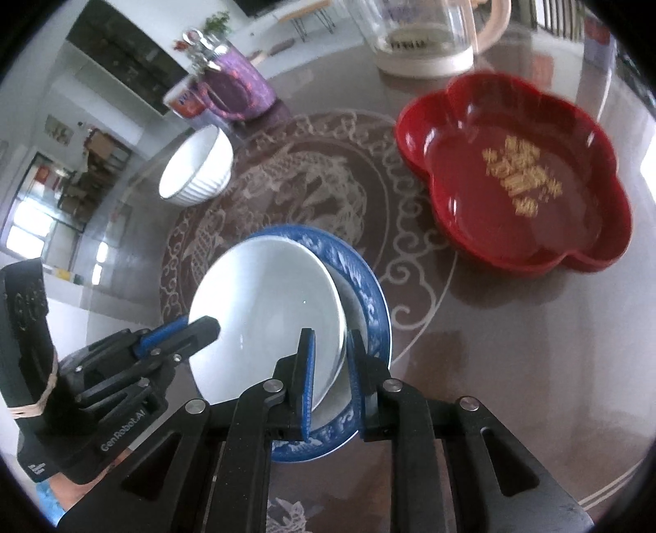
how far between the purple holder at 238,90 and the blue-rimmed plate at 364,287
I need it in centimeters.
31.9 cm
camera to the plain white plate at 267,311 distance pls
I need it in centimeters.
16.2 cm
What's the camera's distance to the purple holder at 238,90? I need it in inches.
10.5 in
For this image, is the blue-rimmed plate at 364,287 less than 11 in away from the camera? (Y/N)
Y
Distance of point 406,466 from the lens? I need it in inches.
1.8 in
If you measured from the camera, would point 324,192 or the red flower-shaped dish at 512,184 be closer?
the red flower-shaped dish at 512,184
